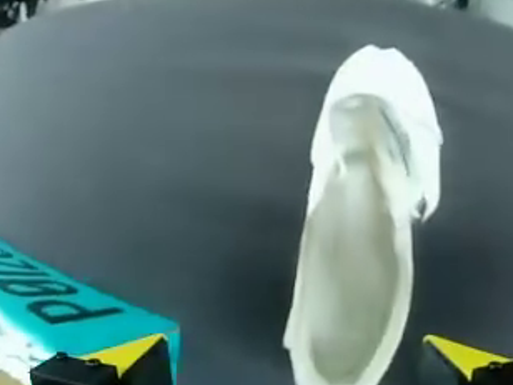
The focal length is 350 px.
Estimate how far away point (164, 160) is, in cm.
34.6
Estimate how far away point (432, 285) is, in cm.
28.9
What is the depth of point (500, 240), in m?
0.283
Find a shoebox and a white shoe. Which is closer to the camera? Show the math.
Shoebox: pixel (14, 319), depth ≈ 18.5 cm
White shoe: pixel (365, 219), depth ≈ 21.1 cm
Depths: 18.5 < 21.1
Closer to the camera: shoebox
